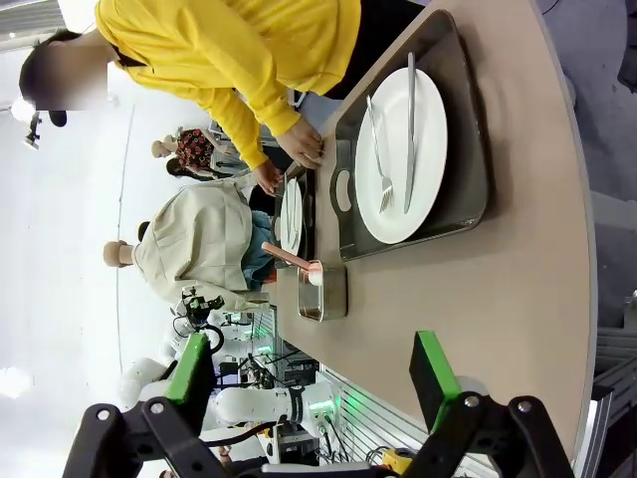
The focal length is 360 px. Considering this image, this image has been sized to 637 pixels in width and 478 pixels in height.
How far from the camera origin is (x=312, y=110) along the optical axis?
353.9cm

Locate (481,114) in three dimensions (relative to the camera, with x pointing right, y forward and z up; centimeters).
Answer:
(18.5, 36.7, 15.0)

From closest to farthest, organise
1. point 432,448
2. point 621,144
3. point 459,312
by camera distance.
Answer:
1. point 432,448
2. point 459,312
3. point 621,144

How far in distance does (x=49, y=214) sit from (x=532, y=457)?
462.2cm

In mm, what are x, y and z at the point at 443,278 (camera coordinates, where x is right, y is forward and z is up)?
(156, 435, -42)

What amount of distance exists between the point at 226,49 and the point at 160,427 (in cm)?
71.7

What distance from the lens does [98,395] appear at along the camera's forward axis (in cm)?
346.7

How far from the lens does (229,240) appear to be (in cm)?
188.3

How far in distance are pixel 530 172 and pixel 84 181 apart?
442.5cm

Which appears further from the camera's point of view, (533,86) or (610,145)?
(610,145)

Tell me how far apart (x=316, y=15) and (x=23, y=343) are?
4640 mm

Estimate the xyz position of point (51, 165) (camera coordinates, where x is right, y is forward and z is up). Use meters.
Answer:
(-3.185, 3.384, 0.944)

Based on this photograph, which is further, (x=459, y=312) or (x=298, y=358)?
(x=298, y=358)

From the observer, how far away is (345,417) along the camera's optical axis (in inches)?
41.80

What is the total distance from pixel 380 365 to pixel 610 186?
3.182ft

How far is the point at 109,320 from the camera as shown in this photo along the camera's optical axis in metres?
3.60

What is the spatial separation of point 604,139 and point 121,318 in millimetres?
4380

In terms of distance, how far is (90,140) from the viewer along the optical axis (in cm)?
356.7

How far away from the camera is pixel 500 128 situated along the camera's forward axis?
34.0cm

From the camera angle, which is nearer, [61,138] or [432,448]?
[432,448]

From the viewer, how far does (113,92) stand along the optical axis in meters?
3.67

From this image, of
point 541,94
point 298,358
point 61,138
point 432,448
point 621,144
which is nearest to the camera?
point 432,448

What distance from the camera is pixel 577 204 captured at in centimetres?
25.1
